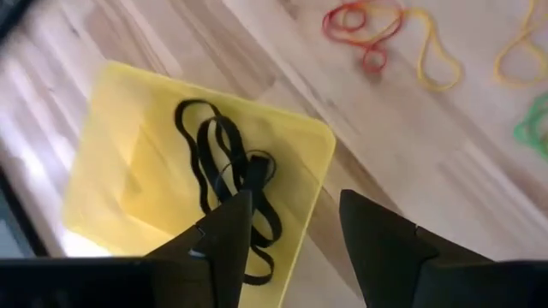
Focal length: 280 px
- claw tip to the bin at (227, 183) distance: 0.200 m.
